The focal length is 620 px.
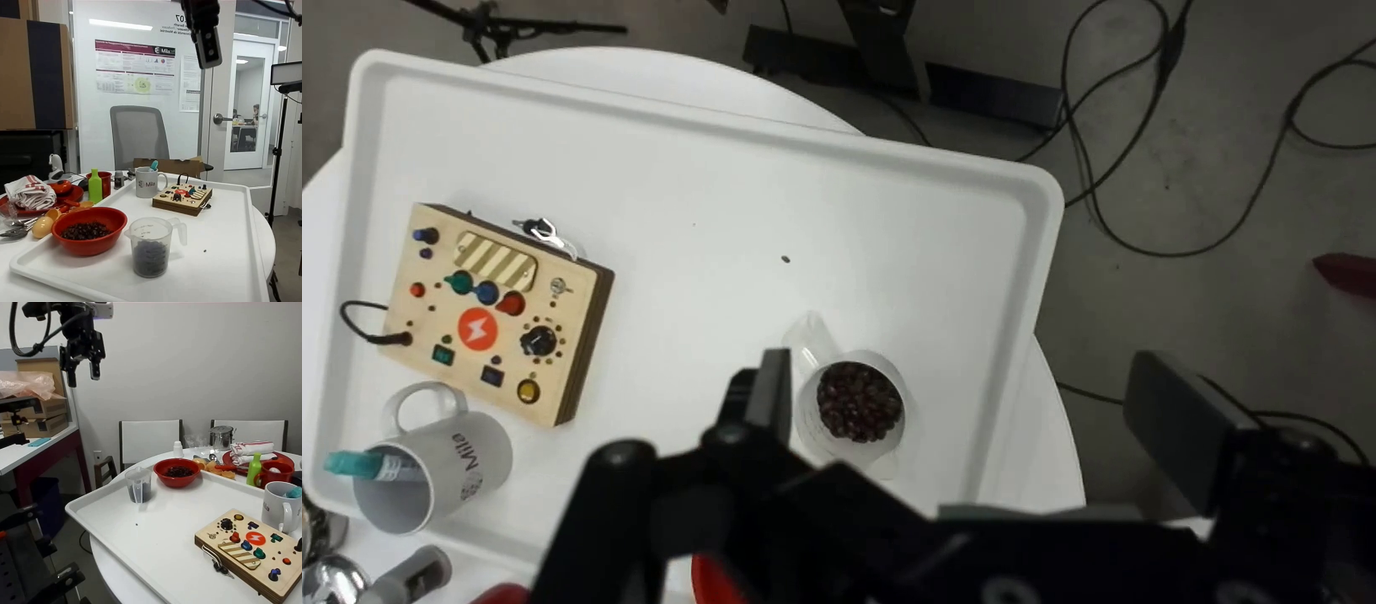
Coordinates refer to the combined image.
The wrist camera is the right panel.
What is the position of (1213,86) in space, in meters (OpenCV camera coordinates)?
(0.730, -0.421, 1.205)

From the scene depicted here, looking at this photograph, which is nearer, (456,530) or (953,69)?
(456,530)

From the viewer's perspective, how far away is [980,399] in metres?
0.515

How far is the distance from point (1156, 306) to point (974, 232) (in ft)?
3.098

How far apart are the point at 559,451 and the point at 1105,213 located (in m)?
1.113

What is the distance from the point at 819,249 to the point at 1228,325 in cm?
108.1

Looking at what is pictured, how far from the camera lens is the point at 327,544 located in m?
0.635

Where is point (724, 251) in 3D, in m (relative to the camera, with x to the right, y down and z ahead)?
(-0.101, -0.044, 0.545)

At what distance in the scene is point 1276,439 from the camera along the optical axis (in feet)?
0.388

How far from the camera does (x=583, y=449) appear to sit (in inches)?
23.18

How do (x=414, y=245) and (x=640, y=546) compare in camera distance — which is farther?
(x=414, y=245)

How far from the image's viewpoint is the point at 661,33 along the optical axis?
4.592 feet

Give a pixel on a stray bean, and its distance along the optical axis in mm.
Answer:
(786,261), 535 mm

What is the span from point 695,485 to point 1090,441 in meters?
1.361

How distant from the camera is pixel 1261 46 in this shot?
118.0 cm

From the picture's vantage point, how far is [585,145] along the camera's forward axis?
56.5 centimetres

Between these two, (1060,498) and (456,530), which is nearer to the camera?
(1060,498)

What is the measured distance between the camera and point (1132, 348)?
50.83 inches
